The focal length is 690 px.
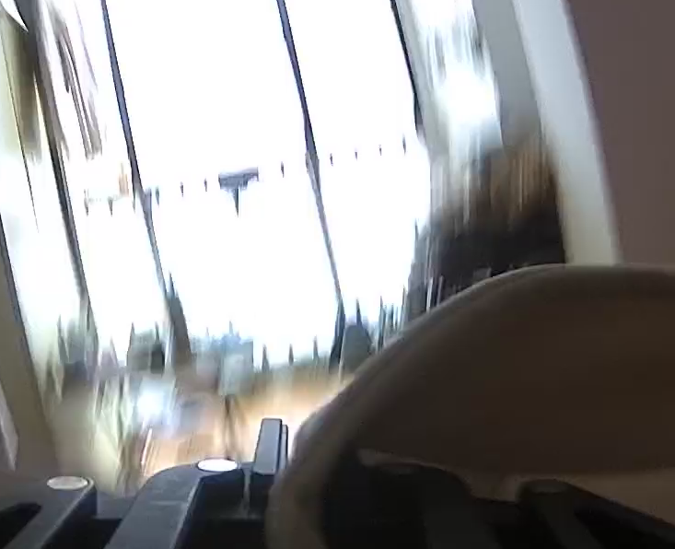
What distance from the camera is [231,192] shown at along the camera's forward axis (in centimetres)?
319.6

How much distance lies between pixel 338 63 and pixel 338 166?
1.665 ft

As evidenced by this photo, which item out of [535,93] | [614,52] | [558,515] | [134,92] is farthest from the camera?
[134,92]

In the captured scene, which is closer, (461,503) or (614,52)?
(461,503)

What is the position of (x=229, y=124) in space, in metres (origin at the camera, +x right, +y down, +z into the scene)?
(-0.504, -0.707, 3.187)

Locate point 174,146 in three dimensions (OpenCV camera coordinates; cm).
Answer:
(-76.5, -60.8, 316.6)

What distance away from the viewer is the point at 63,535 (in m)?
0.078

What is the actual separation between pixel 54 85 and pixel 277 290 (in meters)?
1.403

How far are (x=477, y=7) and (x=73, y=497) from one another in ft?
8.708

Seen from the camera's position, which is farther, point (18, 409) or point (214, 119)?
point (214, 119)

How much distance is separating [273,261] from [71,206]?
1.043 meters

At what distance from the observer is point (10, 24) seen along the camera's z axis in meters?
2.197

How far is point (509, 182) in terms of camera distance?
194.8 centimetres

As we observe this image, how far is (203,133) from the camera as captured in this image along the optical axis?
3.176 metres

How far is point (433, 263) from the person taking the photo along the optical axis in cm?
209.4

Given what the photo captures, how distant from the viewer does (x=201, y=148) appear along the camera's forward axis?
3.178m

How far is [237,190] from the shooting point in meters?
3.199

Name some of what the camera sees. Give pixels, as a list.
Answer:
- bright window (257, 85)
